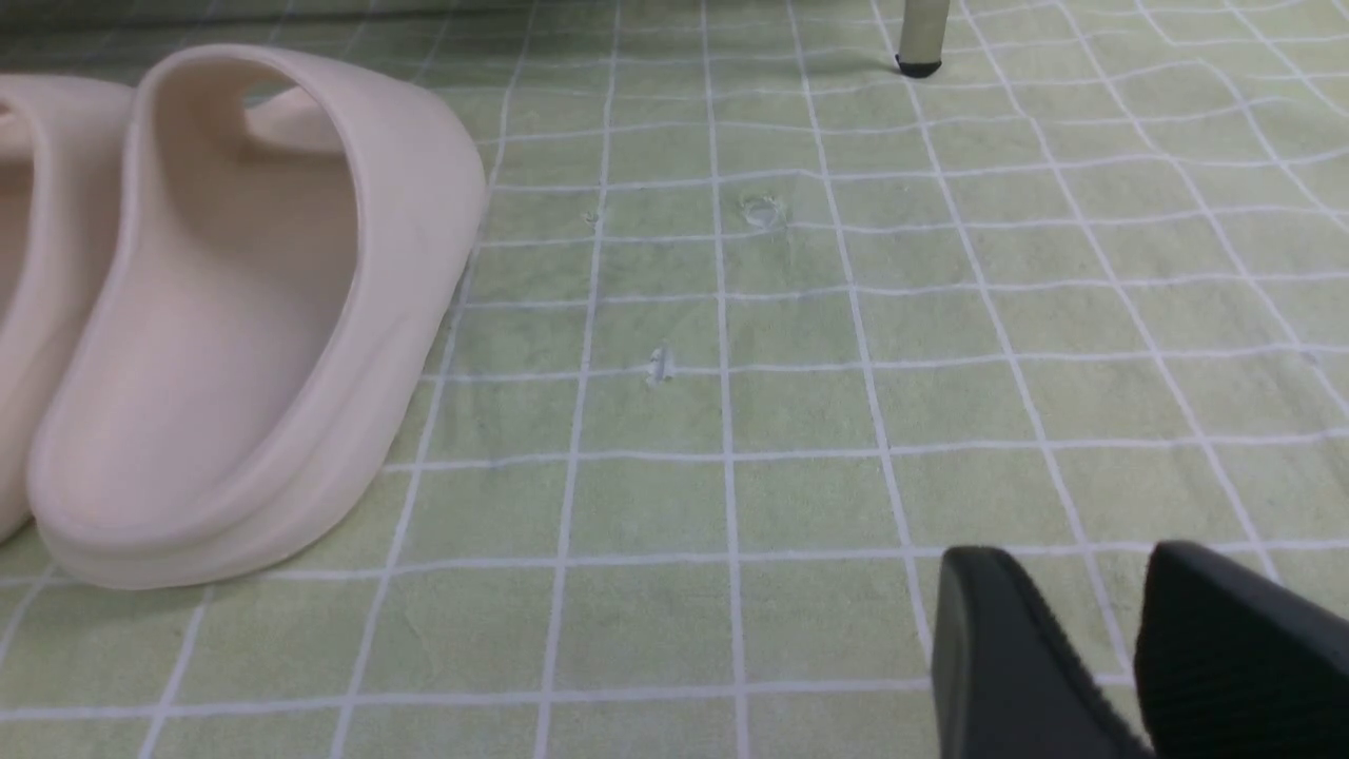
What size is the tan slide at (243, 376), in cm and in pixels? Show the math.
True size ≈ 17.6 cm
Endpoints: (183, 584), (336, 61)
Size in the image = √((336 - 183)² + (584 - 61)²) = 545 px
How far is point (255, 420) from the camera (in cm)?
33.6
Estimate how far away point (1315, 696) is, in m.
0.08
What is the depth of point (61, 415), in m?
0.31
